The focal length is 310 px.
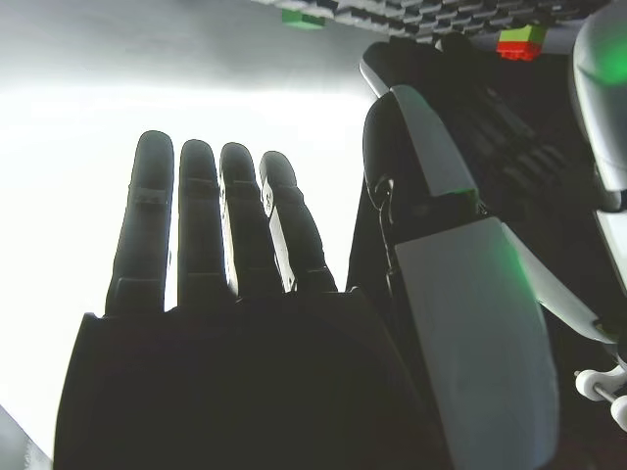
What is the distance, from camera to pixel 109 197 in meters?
0.300

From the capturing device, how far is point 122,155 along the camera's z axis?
0.290 metres

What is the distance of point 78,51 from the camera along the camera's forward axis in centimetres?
23.4

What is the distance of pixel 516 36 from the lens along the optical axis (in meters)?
0.274
